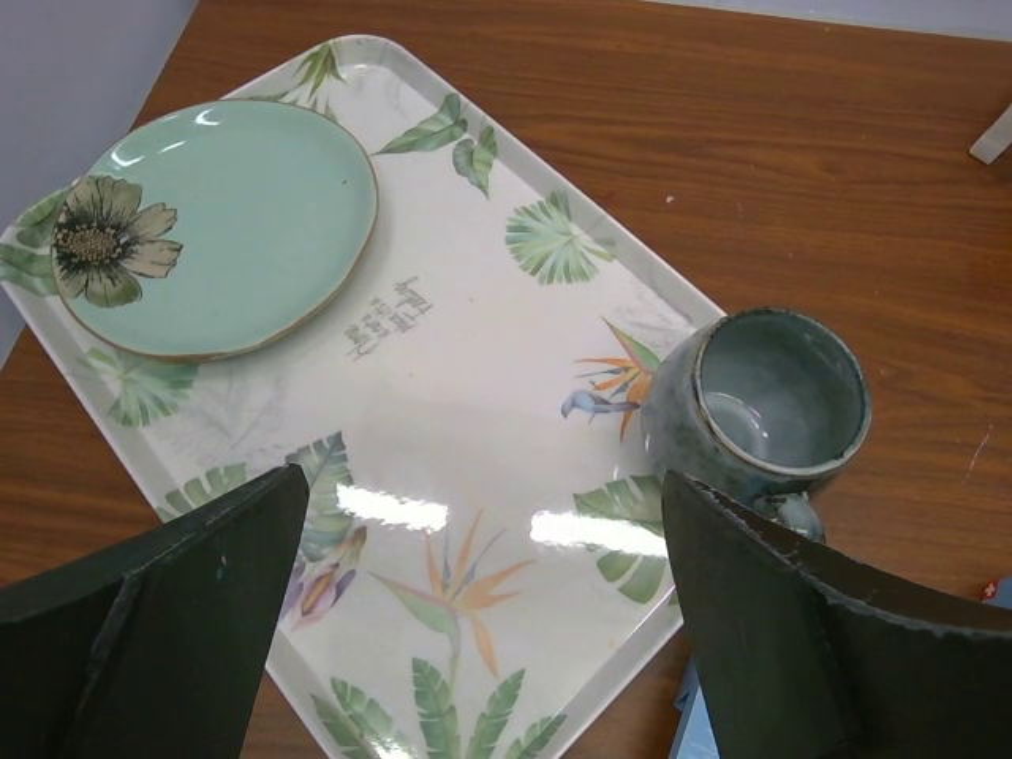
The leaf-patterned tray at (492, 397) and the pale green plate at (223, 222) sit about 20.9 centimetres from each other.
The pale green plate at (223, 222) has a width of 19.7 centimetres.
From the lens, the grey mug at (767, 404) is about 33.6 centimetres away.
